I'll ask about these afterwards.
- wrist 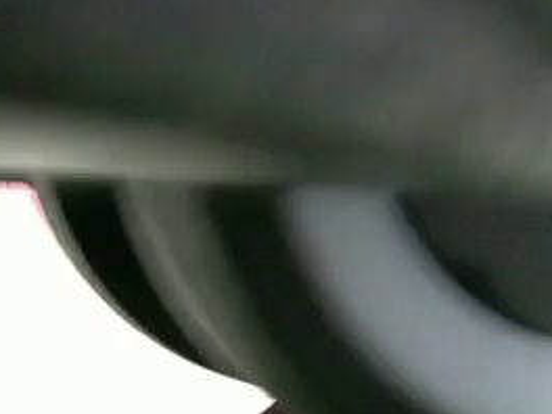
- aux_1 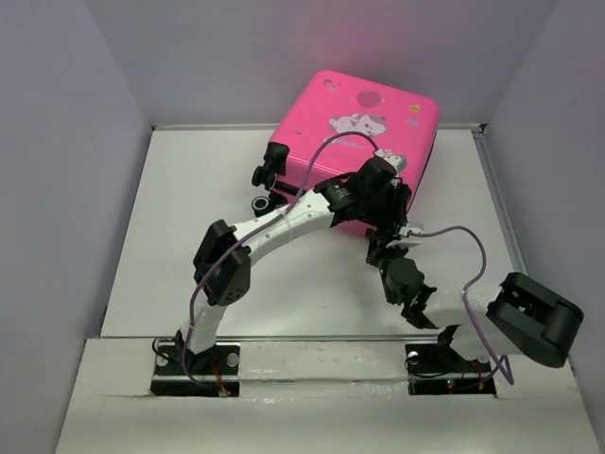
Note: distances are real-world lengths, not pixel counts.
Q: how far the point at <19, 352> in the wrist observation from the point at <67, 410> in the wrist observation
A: Roughly 4.2cm
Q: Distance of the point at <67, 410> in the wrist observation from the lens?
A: Roughly 31.1cm
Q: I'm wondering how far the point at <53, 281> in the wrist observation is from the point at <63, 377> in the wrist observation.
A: Roughly 5.0cm
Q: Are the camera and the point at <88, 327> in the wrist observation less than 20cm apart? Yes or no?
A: No
